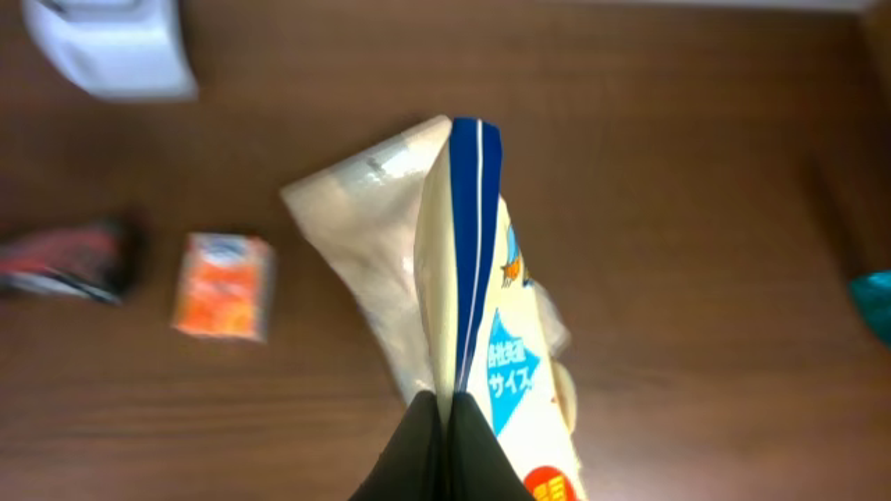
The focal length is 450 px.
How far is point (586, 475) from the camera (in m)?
0.370
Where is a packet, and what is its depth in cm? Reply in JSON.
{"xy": [462, 290], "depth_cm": 9.7}
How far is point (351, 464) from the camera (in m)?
0.345
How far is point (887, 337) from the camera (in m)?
0.449
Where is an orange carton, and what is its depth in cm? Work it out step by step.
Position in the image: (227, 265)
Edges: (218, 336), (232, 236)
Span in pixels = √((232 − 218)² + (336 − 236)²) = 101 px
True span ≈ 7.5 cm
Distance from the camera = focal length × true span ÷ span in pixels = 450 × 7.5 ÷ 101 = 33.4 cm
